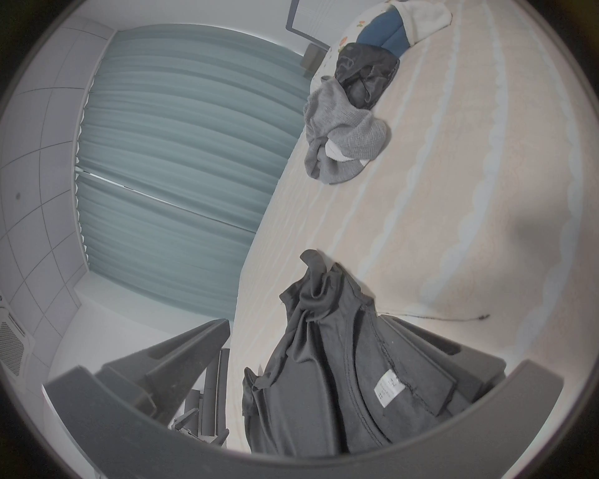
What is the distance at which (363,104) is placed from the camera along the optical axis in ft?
0.840

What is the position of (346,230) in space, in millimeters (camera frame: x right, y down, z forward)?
(69, -13, 228)

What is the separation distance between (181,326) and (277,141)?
2619 mm

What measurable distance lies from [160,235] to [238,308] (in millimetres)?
1302

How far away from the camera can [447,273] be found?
0.310 feet

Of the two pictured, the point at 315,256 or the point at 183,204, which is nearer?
the point at 315,256

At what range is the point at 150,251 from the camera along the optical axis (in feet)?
4.895

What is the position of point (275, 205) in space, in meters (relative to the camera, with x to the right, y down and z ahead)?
(-0.128, -0.190, 0.866)

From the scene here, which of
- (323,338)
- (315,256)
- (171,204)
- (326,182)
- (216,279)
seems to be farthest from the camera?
(216,279)

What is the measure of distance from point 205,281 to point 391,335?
2206mm

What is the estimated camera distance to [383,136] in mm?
186

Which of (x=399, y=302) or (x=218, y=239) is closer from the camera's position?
(x=399, y=302)

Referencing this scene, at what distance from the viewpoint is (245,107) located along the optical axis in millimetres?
1051

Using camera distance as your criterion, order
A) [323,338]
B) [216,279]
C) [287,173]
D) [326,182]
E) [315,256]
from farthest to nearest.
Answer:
[216,279]
[287,173]
[326,182]
[315,256]
[323,338]

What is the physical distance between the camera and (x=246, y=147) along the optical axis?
122.6 cm

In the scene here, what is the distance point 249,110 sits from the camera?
1073 mm

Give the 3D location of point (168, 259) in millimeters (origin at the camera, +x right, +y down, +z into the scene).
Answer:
(-1542, 227, 1588)

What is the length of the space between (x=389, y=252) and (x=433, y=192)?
2.88 inches

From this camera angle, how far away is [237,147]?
1208 mm

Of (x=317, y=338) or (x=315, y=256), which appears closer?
(x=317, y=338)

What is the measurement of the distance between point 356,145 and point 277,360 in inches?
15.31

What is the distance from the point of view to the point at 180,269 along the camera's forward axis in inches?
66.37

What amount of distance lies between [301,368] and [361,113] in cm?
39.0
